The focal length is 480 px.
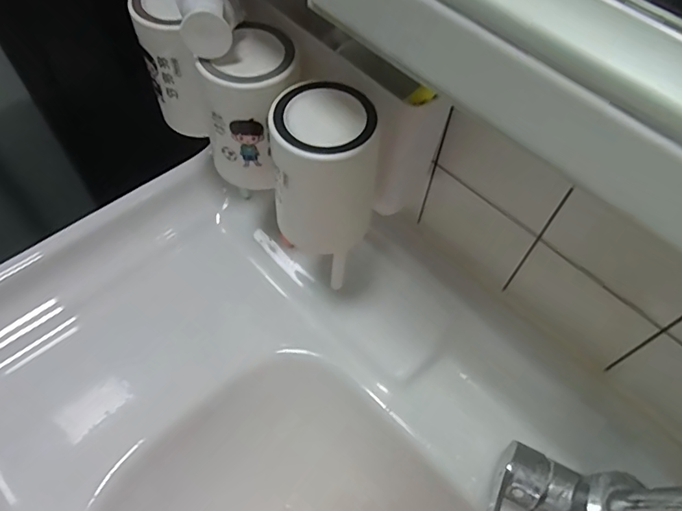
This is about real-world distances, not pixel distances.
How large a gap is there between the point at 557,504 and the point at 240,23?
16.02 inches

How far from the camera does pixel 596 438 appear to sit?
41.0cm

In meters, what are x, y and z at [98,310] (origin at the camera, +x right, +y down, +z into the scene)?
(-0.242, 0.055, 0.483)

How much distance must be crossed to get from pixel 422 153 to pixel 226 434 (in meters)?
0.338

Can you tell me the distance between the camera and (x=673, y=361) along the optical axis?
0.387 meters

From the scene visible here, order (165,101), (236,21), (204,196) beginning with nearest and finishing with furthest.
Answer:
(236,21), (165,101), (204,196)

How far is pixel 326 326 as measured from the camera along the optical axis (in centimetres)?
50.4

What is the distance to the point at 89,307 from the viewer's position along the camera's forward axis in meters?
0.481

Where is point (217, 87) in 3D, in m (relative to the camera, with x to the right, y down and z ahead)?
(-0.080, -0.109, 0.314)

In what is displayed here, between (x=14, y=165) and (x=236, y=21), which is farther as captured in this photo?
(x=14, y=165)

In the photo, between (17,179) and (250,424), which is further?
(17,179)

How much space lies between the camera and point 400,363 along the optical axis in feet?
1.618

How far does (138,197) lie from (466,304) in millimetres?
363

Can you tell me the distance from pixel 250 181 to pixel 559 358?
12.29 inches

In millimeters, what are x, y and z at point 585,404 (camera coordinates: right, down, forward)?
(212, 130, 419)

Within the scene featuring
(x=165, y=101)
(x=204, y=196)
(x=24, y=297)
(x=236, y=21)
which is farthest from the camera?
(x=204, y=196)

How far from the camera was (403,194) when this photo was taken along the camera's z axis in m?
0.384

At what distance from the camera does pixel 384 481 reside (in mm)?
499

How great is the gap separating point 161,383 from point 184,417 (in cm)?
4.3

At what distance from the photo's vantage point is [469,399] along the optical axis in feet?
1.557

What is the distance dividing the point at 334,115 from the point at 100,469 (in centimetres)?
39.0

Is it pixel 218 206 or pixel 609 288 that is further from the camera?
pixel 218 206

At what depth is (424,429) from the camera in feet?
1.610
